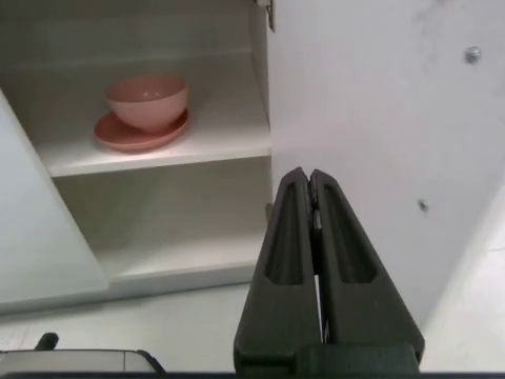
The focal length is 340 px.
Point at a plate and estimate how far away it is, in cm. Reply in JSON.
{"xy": [138, 133], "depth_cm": 57.4}
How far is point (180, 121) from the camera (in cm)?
59.3
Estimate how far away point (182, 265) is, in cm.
71.9
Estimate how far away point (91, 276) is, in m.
0.682
